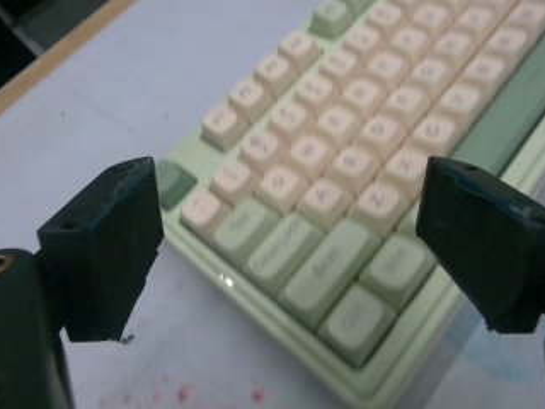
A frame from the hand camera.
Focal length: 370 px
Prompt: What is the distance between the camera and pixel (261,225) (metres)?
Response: 0.146

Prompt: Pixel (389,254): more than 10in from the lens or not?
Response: No.

